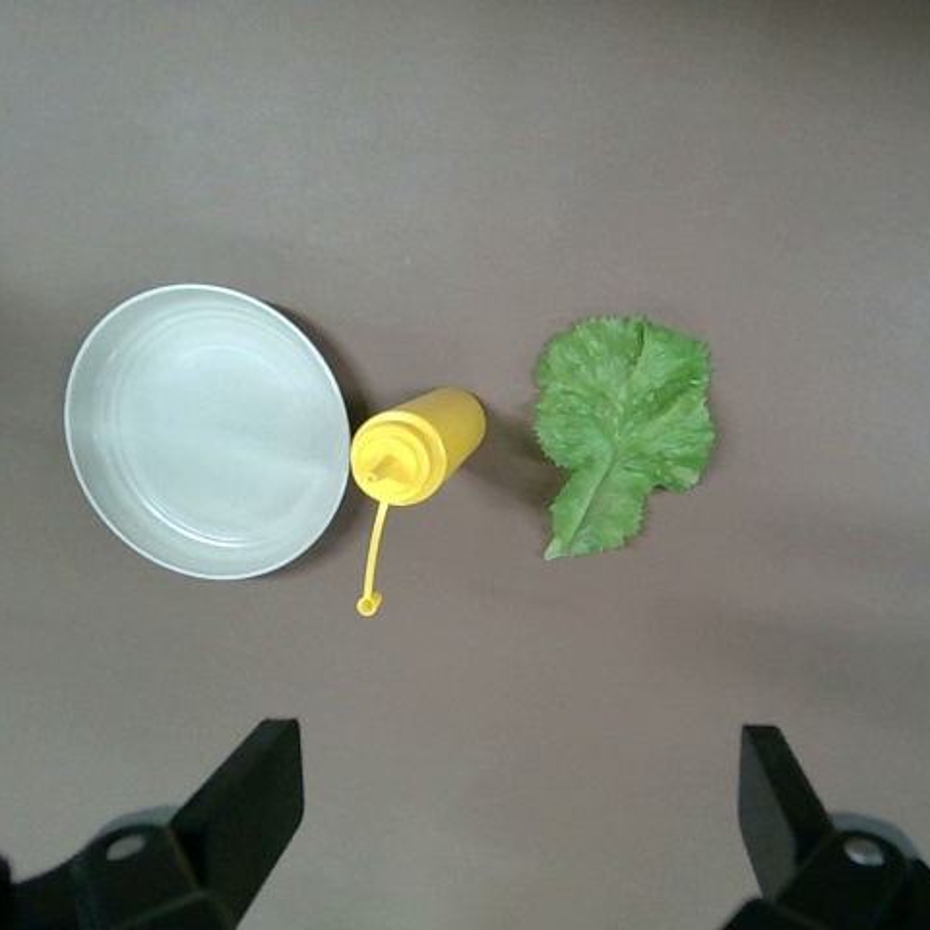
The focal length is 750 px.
Operator: If the leaf were shoved to the left across the picture, would it head toward the edge or the middle?
a. the middle
b. the edge
Robot: a
Operator: If this photo were flipped horizontally, which side of the yellow bottle at (409, 446) would the leaf appear on, left or right?
a. right
b. left
Robot: b
